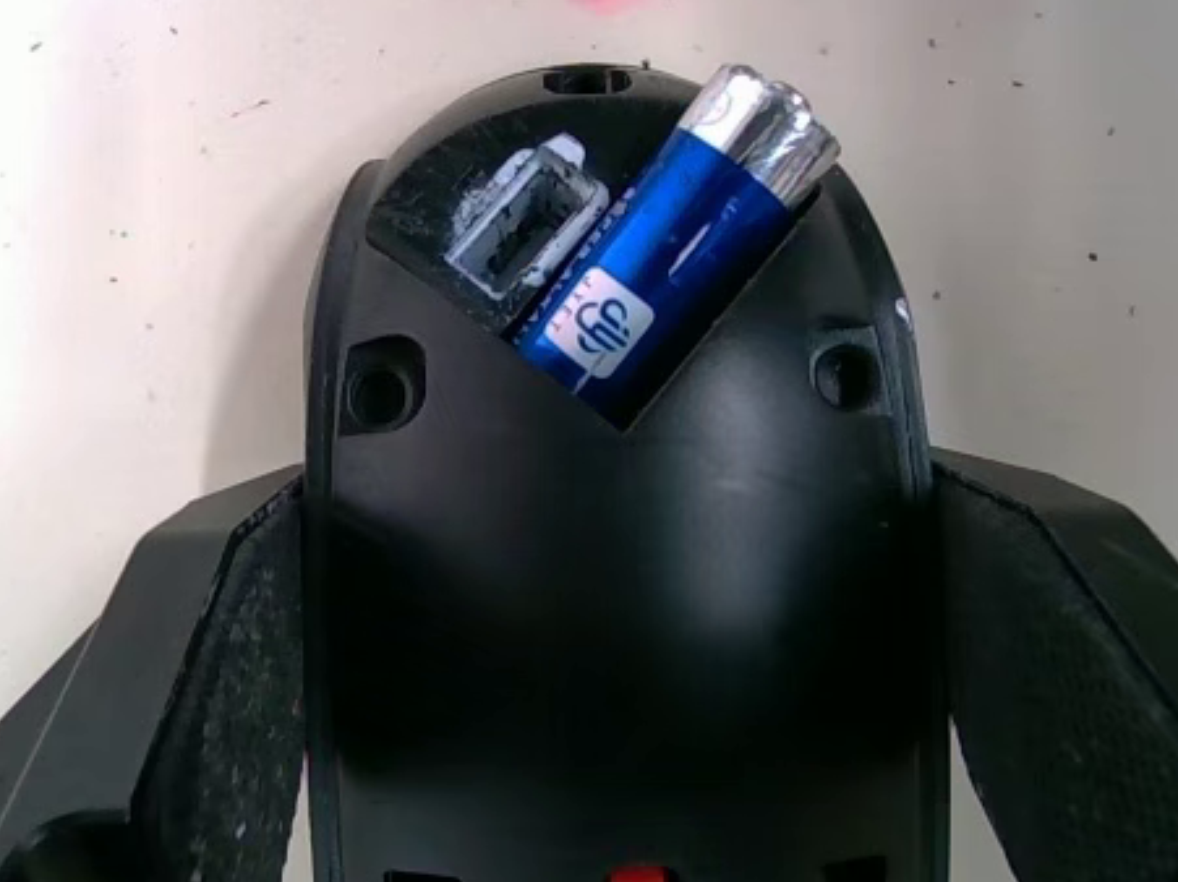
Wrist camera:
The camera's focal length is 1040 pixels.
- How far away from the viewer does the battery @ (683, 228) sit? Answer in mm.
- 84 mm
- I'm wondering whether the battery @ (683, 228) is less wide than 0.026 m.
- yep
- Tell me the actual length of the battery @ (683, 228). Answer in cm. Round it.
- 3 cm
